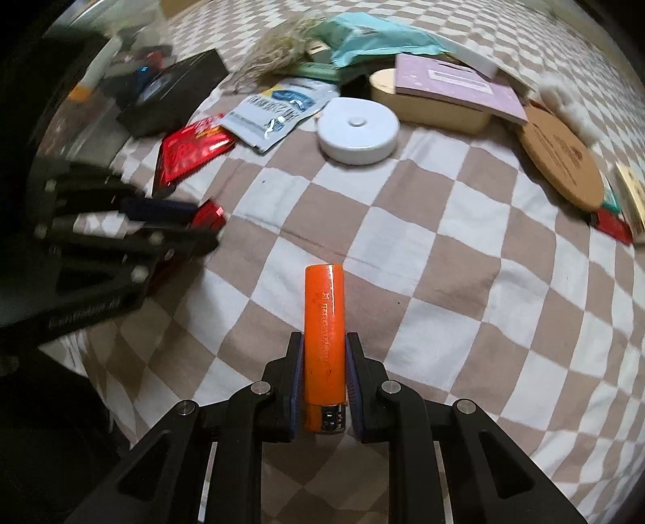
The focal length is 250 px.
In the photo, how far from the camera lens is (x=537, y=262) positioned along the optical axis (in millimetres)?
102

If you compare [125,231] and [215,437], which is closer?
[215,437]

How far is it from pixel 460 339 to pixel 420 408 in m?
0.051

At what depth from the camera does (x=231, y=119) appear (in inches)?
6.28

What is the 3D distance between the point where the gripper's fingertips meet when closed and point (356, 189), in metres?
0.087

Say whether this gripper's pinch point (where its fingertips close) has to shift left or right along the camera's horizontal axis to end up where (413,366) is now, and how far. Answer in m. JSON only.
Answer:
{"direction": "right", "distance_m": 0.039}

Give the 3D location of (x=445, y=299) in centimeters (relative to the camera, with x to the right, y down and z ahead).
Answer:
(5.7, 1.1, 10.8)

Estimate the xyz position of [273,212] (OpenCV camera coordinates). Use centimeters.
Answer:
(-2.9, -3.7, 13.6)

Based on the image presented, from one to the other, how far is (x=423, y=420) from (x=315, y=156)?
14.7cm

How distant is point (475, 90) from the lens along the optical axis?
0.107 meters

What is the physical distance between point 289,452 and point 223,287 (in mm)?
94

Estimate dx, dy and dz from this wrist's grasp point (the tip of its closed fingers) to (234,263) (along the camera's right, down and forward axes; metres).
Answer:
(-0.051, -0.044, 0.002)

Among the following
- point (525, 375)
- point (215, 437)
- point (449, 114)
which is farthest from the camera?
point (449, 114)

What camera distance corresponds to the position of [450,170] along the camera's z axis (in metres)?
0.124

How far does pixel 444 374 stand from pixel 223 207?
0.155m

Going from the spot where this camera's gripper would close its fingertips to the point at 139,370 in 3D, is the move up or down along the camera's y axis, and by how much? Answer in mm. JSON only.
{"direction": "down", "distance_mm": 26}

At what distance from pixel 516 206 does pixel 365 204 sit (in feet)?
0.310

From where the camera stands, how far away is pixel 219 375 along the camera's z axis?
0.116m

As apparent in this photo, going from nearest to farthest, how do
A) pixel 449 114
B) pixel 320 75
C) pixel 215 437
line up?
pixel 215 437 → pixel 449 114 → pixel 320 75

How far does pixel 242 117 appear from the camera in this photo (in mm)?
158

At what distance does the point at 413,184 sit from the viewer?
126 mm

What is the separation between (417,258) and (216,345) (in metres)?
0.113

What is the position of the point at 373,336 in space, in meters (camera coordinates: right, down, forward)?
(0.022, 0.027, 0.110)

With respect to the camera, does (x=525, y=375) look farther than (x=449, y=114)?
No

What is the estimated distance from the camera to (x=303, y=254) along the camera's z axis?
0.126 meters

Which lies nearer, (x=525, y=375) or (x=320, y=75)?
(x=525, y=375)

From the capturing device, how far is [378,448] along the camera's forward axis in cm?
9.5
